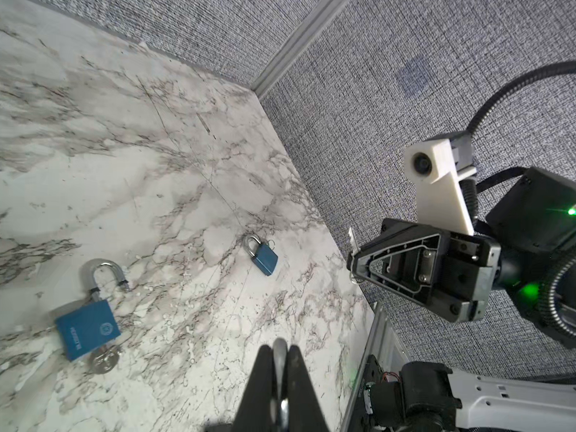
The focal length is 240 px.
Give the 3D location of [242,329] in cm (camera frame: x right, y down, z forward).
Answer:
(-6.3, 14.6, 32.6)

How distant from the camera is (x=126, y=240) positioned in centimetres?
26.2

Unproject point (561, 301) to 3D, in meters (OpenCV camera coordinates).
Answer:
(0.255, 0.075, 0.236)

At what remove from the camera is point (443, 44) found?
57.0 centimetres

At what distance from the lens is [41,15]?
0.306 metres

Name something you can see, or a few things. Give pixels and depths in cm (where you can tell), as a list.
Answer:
- smaller blue padlock (263, 257): 40.4 cm
- key (352, 241)

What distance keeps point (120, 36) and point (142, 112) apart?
0.152 meters

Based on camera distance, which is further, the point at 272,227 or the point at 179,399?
the point at 272,227

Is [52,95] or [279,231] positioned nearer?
[52,95]

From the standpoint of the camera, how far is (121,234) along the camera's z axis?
260 mm

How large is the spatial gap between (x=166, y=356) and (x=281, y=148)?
22.34 inches

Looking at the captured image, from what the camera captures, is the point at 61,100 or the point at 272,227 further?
the point at 272,227

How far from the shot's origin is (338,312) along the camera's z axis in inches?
20.99

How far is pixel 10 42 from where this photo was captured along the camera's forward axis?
0.262 metres

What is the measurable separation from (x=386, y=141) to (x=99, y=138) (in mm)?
618

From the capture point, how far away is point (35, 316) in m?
0.183

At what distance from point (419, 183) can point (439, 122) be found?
18.46 inches

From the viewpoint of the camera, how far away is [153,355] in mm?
233
